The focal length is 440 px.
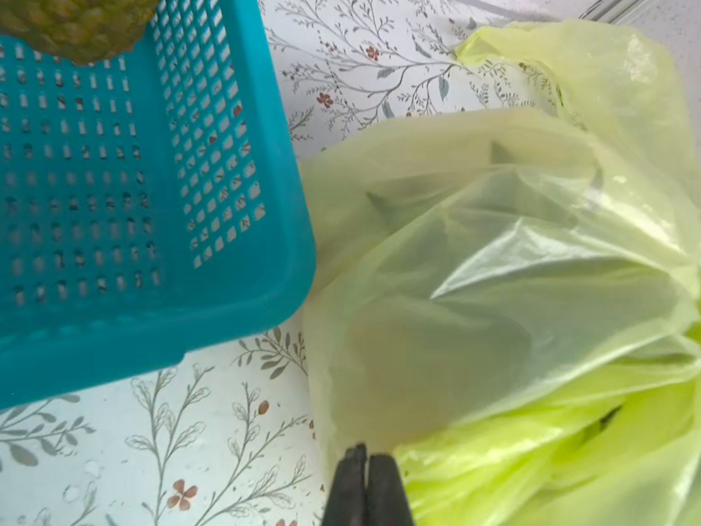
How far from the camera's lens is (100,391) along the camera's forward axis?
236mm

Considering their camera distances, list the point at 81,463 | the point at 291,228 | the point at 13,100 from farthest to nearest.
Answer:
the point at 13,100 > the point at 81,463 > the point at 291,228

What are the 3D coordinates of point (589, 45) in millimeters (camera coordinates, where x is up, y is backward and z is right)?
(271, -542, 317)

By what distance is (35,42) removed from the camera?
249mm

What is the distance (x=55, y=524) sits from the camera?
215 mm

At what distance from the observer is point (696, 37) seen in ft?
1.945

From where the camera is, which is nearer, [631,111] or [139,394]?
[139,394]

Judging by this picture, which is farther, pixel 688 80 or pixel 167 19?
pixel 688 80

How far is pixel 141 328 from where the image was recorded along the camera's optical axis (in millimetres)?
156

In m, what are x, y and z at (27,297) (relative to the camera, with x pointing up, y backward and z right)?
(-0.015, -0.233, -0.163)

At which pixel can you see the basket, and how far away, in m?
[18, 186], 0.244 m

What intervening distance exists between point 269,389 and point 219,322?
0.383 feet

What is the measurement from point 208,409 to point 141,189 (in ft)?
0.422

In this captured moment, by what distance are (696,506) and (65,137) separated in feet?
1.065

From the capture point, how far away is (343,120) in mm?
363

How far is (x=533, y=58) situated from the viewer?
1.687 feet

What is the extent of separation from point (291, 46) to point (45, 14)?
0.178m

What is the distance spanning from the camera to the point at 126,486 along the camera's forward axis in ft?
0.757
